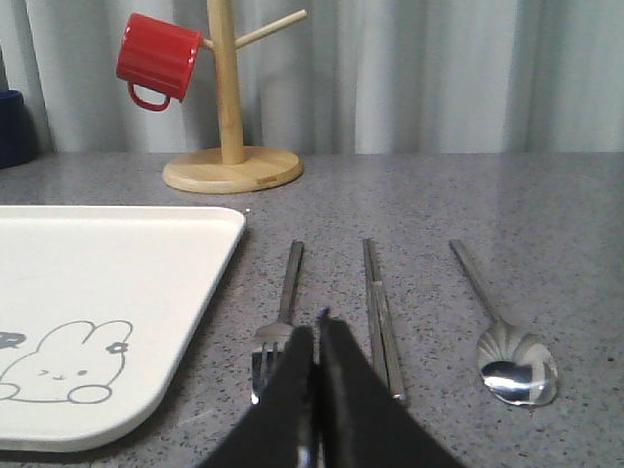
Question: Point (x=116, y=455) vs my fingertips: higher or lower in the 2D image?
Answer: Lower.

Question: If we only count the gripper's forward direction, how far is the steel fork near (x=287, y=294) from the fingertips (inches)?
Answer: 8.2 inches.

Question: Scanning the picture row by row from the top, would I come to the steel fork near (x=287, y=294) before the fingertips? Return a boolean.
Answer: True.

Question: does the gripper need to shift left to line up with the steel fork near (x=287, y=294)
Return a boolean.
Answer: True

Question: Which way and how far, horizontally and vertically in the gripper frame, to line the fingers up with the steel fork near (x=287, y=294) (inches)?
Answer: 0.7 inches left, then 3.9 inches down.

